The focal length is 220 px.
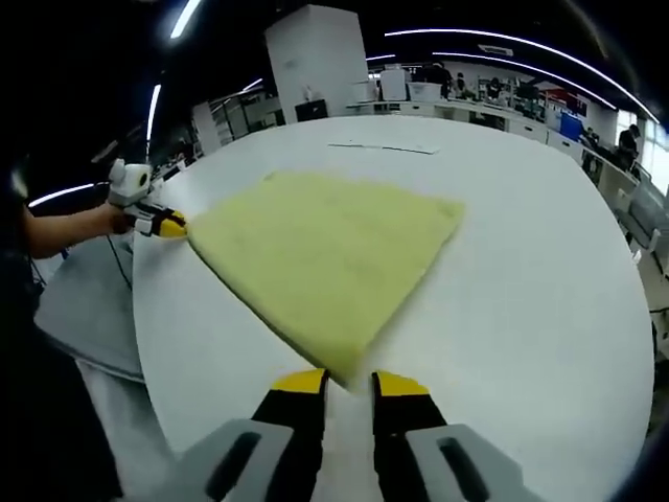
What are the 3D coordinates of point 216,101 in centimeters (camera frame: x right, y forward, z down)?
(-330.3, 376.0, -431.9)

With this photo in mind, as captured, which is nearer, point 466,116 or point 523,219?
point 523,219

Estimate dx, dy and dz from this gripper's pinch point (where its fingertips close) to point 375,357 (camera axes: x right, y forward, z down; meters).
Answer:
(0.009, 0.003, 0.001)

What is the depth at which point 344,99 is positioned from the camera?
84.64 inches

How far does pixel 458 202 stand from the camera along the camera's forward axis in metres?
0.24

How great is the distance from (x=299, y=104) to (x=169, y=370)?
3.02 metres

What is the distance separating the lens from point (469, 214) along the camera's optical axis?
21.9 cm

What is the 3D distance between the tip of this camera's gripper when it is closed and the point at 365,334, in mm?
17

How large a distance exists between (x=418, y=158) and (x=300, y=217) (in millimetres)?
267

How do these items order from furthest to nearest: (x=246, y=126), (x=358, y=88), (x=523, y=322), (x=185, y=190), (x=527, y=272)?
1. (x=246, y=126)
2. (x=358, y=88)
3. (x=185, y=190)
4. (x=527, y=272)
5. (x=523, y=322)

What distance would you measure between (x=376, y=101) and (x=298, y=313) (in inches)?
100.36

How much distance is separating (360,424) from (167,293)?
10.32 inches

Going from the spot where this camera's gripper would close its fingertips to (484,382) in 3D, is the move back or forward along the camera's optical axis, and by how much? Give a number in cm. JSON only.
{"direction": "back", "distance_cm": 2.5}

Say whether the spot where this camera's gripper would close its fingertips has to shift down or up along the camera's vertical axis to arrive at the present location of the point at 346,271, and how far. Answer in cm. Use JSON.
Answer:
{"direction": "up", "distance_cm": 5.3}

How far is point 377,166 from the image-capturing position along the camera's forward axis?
13.95 inches

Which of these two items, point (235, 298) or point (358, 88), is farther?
point (358, 88)

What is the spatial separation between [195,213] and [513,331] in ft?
1.73

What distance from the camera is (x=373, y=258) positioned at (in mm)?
190

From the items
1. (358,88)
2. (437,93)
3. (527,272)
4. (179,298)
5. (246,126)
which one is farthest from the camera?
(246,126)

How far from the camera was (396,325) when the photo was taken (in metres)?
0.14

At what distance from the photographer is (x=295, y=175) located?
381 millimetres

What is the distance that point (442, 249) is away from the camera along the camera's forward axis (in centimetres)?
18.8

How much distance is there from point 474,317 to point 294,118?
123.20 inches

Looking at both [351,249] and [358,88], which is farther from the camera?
[358,88]

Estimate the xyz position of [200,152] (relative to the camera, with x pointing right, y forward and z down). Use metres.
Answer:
(-3.546, 4.012, -2.864)

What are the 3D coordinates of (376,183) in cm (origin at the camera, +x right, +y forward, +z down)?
(4.7, 30.1, -12.3)

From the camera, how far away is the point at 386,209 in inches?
9.52
